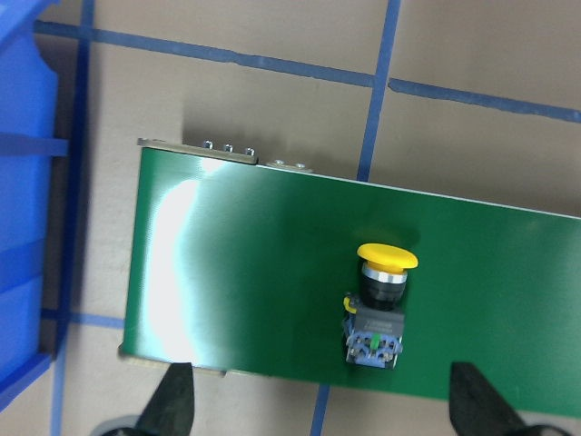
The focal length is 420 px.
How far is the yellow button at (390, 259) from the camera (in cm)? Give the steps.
Real span: about 4.2 cm
Edges: (356, 252), (417, 265)
Apparent span = sqrt((417 - 356)^2 + (265 - 252)^2) = 62 px
Depth = focal length * real span / apparent span = 420 * 4.2 / 62 = 28.5 cm
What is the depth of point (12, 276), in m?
0.32
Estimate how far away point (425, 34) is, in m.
0.34
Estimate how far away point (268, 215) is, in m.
0.29
